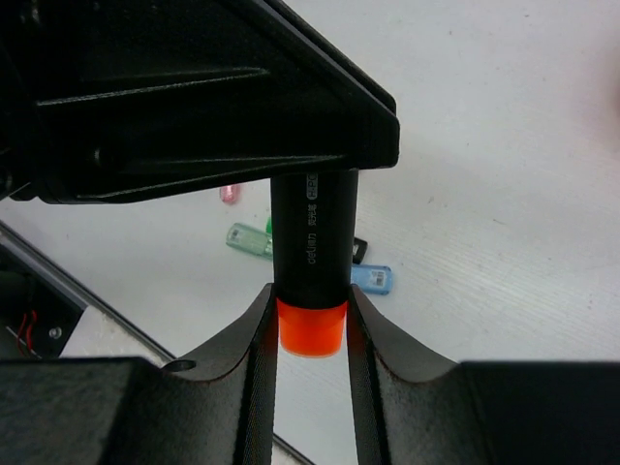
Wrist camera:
Which has more distance from the camera: the orange highlighter @ x=312, y=232 or point x=601, y=257?
[A] the orange highlighter @ x=312, y=232 [B] point x=601, y=257
Answer: B
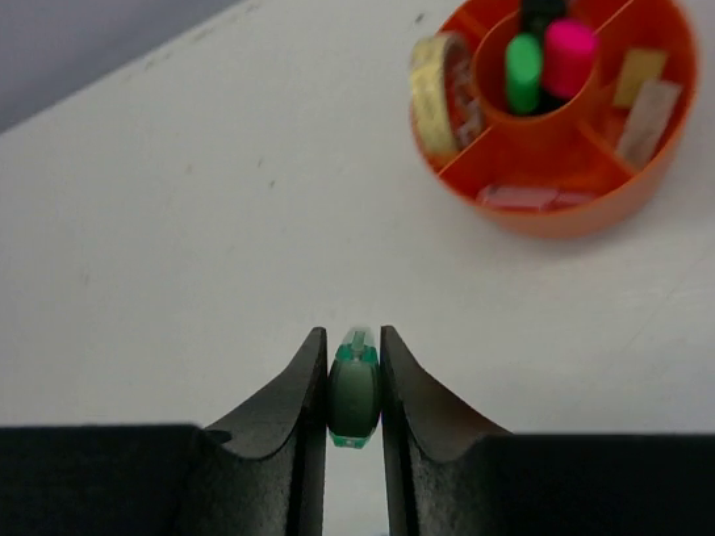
Which has more distance from the camera: the green clip @ x=352, y=397 or point x=235, y=78?
[A] the green clip @ x=352, y=397 [B] point x=235, y=78
Answer: B
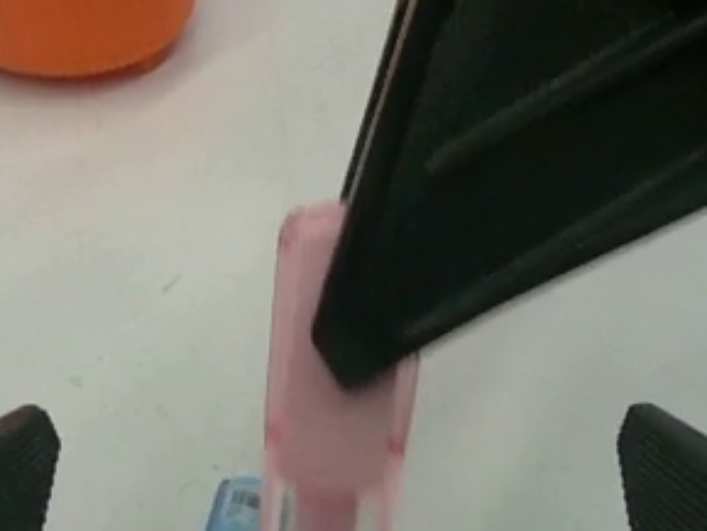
Which has more distance from the camera: point x=544, y=170 or point x=363, y=64?
[A] point x=544, y=170 [B] point x=363, y=64
Answer: B
